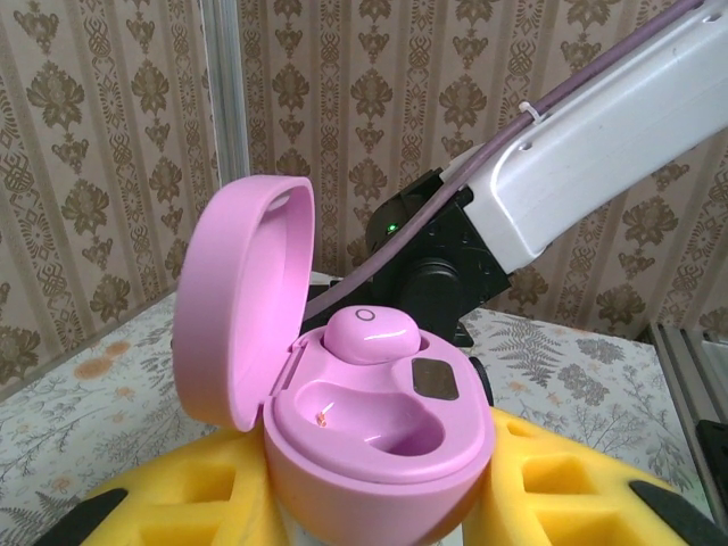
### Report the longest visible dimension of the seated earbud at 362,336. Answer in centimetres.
Roughly 2.0 cm at its longest.

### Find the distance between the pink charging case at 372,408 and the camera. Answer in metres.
I'd say 0.082 m.

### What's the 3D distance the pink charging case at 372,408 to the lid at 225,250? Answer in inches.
Close to 1.6 in.

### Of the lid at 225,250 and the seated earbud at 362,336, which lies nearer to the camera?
The lid sits closer.

